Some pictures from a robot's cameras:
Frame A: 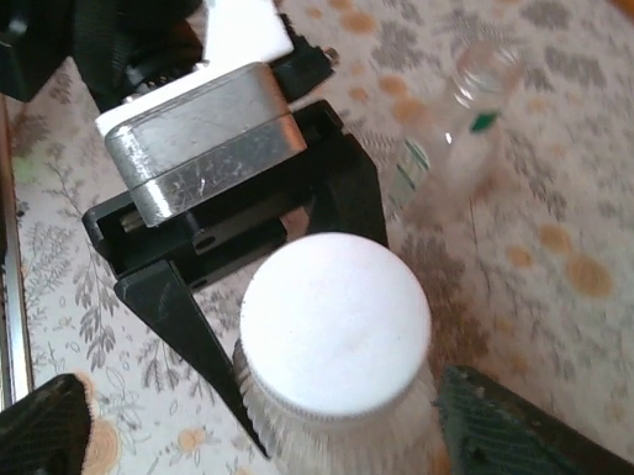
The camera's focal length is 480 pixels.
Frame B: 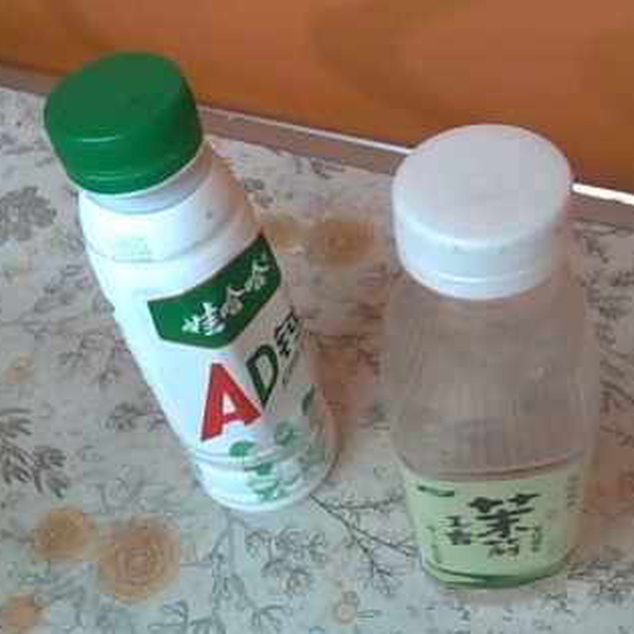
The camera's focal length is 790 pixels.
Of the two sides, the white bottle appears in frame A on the right.
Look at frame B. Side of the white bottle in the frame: left.
